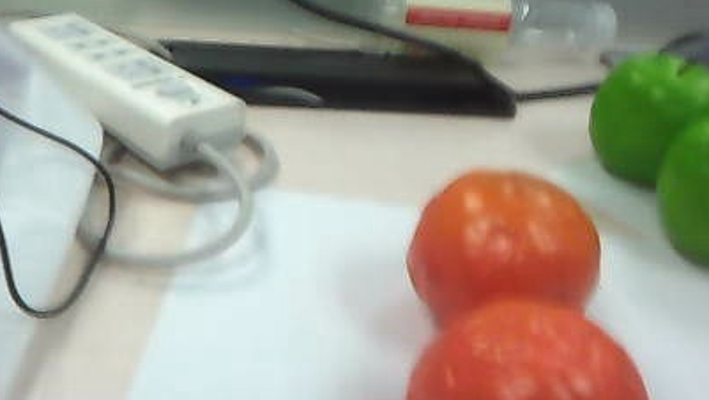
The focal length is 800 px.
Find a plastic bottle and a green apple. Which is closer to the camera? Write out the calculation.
Plastic bottle: pixel (488, 18), depth ≈ 61.6 cm
Green apple: pixel (653, 92), depth ≈ 46.0 cm
Comparison: 46.0 < 61.6
Closer to the camera: green apple
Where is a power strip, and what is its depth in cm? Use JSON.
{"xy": [151, 105], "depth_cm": 44.3}
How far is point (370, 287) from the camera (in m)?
0.38
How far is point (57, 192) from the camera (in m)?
0.38
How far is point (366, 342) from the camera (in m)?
0.35
